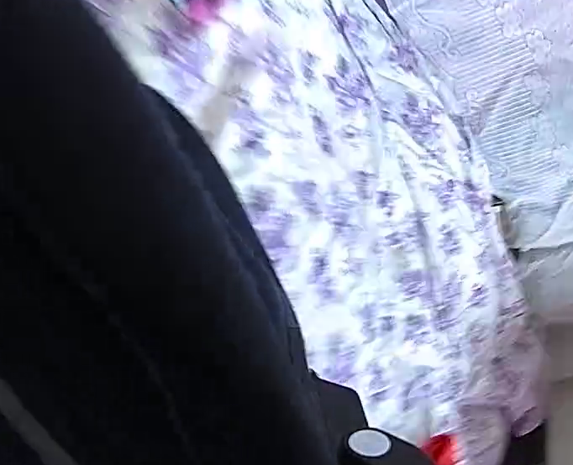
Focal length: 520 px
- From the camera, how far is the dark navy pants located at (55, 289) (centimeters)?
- approx. 5.6 cm
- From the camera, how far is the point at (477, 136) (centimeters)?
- approx. 66.7 cm
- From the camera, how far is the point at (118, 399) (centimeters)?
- approx. 5.7 cm
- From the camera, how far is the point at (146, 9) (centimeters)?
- approx. 24.7 cm
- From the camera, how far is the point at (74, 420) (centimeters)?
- approx. 5.4 cm
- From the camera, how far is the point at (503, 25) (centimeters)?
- approx. 57.0 cm
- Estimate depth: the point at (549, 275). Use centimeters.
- approx. 73.4 cm
